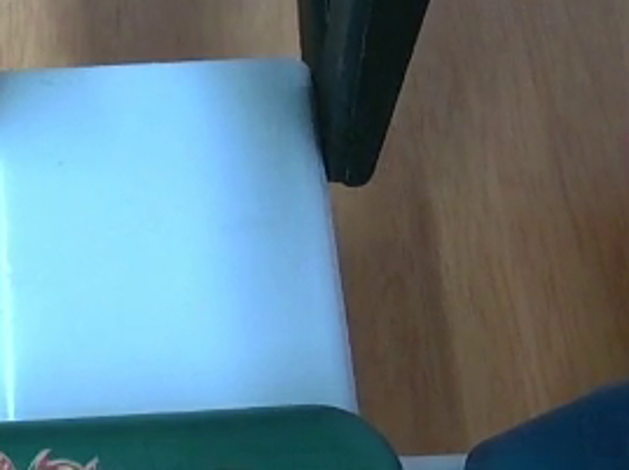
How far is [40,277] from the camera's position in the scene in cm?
11.3

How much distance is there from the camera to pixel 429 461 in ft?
0.50

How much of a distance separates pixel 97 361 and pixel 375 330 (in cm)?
8.8

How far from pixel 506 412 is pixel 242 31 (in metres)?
0.10

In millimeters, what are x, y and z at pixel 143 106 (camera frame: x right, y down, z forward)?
(-23, -17, 124)

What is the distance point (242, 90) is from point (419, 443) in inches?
3.45

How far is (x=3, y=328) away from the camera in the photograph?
0.362ft

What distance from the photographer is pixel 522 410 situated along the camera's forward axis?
19.0 cm

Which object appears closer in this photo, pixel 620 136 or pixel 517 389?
pixel 517 389

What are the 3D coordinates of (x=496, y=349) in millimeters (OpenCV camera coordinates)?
(36, 23, 194)

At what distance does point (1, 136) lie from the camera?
0.12 meters

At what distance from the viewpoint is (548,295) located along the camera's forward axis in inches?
7.86

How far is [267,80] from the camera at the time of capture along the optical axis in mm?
129

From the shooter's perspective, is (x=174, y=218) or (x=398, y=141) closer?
(x=174, y=218)

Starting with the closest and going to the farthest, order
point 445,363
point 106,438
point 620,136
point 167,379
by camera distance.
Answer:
point 106,438 < point 167,379 < point 445,363 < point 620,136

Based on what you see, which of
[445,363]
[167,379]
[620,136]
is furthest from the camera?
[620,136]

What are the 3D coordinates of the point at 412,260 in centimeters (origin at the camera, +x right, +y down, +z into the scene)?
(2.0, 0.6, 19.7)

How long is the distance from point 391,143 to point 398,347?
44mm

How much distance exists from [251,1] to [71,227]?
0.356ft

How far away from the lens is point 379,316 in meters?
0.19

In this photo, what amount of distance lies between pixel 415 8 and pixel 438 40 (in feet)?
0.34

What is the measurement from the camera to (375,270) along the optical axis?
0.19 metres

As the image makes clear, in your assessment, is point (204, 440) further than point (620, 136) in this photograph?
No
